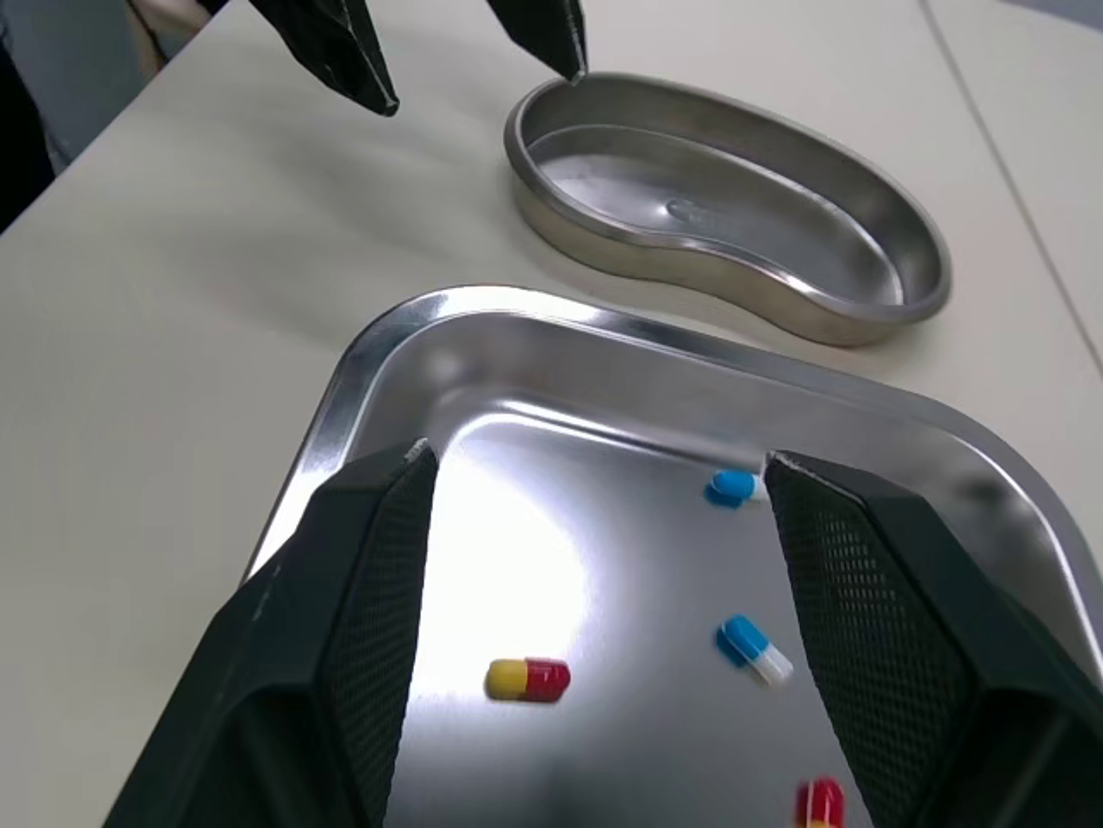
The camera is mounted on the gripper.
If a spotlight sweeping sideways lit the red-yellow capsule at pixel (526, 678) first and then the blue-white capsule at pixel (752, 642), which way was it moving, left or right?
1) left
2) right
2
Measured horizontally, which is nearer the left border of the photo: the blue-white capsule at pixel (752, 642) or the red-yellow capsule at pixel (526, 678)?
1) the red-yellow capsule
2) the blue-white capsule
1
